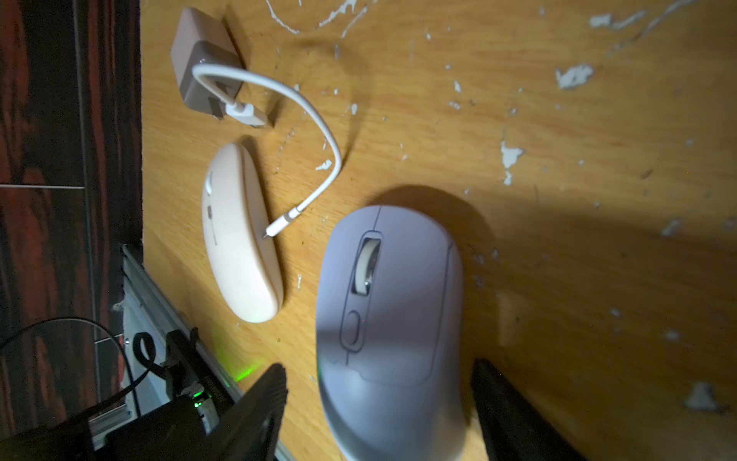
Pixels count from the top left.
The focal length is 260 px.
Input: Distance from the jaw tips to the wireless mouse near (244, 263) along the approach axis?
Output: 65 millimetres
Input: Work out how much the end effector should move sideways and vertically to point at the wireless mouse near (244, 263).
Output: left by 82 millimetres, up by 3 millimetres
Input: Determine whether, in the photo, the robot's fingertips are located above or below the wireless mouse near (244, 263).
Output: below
